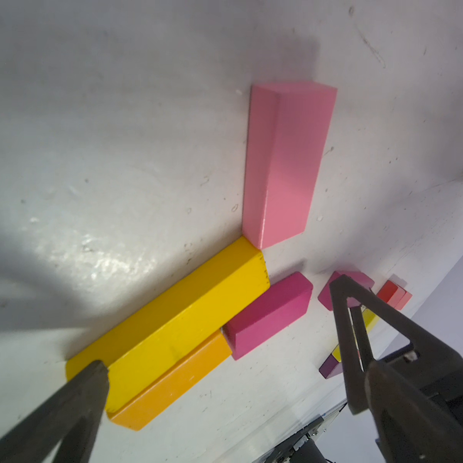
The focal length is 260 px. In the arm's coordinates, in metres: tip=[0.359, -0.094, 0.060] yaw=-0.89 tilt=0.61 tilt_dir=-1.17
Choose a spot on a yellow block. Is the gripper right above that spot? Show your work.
Yellow block: pixel (142, 348)
Going straight down, the gripper lands at: (203, 316)
Gap right in the image ≈ -0.026 m
Gap up in the image ≈ 0.001 m
Image right, in the arm's axes = (cos(yaw), sin(yaw)) = (cos(-0.89), sin(-0.89)) = (0.629, -0.777)
Image up, in the arm's axes = (-sin(yaw), cos(yaw)) = (0.777, 0.629)
Move = gap right × image right + gap up × image up = -0.026 × (0.629, -0.777) + 0.001 × (0.777, 0.629) = (-0.016, 0.021) m
Target = tip + move = (0.359, -0.094) + (-0.016, 0.021) = (0.343, -0.073) m
Length of the move = √((-0.016)² + 0.021²) = 0.026 m
Lined up (within 0.02 m)? 0.026 ≥ 0.02, so no
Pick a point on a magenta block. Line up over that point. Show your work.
Magenta block: pixel (324, 298)
Going straight down, the gripper lands at: (203, 316)
Gap right in the image ≈ 0.109 m
Gap up in the image ≈ -0.070 m (as if seen from straight overhead; perspective puts the point's pixel above the landing spot)
Image right, in the arm's axes = (cos(yaw), sin(yaw)) = (cos(-0.89), sin(-0.89)) = (0.629, -0.777)
Image up, in the arm's axes = (-sin(yaw), cos(yaw)) = (0.777, 0.629)
Move = gap right × image right + gap up × image up = 0.109 × (0.629, -0.777) + (-0.070) × (0.777, 0.629) = (0.014, -0.129) m
Target = tip + move = (0.359, -0.094) + (0.014, -0.129) = (0.373, -0.223) m
Length of the move = √(0.014² + (-0.129)²) = 0.130 m
Lined up to begin with (within 0.02 m)? 0.130 ≥ 0.02, so no
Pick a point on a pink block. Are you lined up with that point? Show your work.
Pink block: pixel (291, 110)
Going straight down, the gripper lands at: (203, 316)
Gap right in the image ≈ 0.037 m
Gap up in the image ≈ 0.076 m
Image right, in the arm's axes = (cos(yaw), sin(yaw)) = (cos(-0.89), sin(-0.89)) = (0.629, -0.777)
Image up, in the arm's axes = (-sin(yaw), cos(yaw)) = (0.777, 0.629)
Move = gap right × image right + gap up × image up = 0.037 × (0.629, -0.777) + 0.076 × (0.777, 0.629) = (0.082, 0.019) m
Target = tip + move = (0.359, -0.094) + (0.082, 0.019) = (0.441, -0.075) m
Length of the move = √(0.082² + 0.019²) = 0.084 m
Lined up (within 0.02 m)? 0.084 ≥ 0.02, so no
